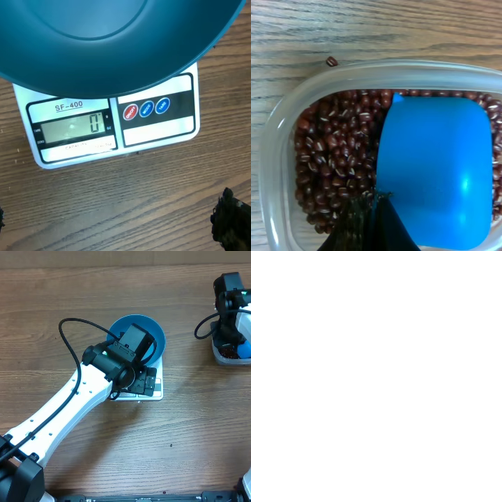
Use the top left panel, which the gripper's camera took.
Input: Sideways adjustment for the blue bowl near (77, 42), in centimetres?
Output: left 2.6
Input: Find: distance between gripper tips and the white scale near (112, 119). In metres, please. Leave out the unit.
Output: 0.109
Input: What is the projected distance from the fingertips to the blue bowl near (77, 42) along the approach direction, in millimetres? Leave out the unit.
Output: 112
